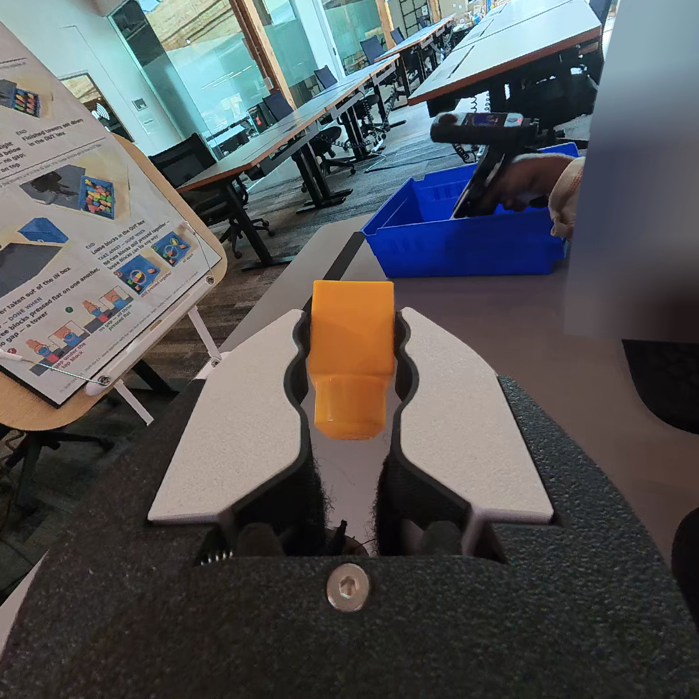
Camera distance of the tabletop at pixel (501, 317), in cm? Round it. It's about 47 cm away.
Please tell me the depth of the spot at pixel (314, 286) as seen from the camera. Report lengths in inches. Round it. It's about 5 in away.
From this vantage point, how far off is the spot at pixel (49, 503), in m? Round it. Its depth is about 1.71 m.
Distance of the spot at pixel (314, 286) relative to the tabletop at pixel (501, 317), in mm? 392 mm
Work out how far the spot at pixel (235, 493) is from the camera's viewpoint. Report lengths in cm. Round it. That's 7 cm.
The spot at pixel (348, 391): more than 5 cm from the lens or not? yes
